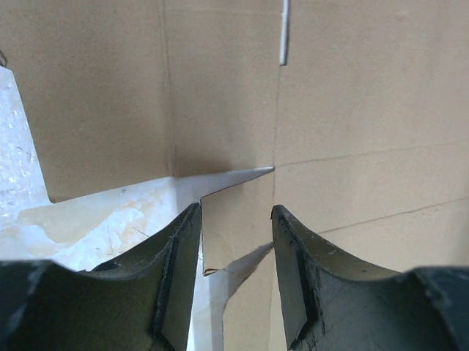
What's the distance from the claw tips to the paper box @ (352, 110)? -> 4.2 inches
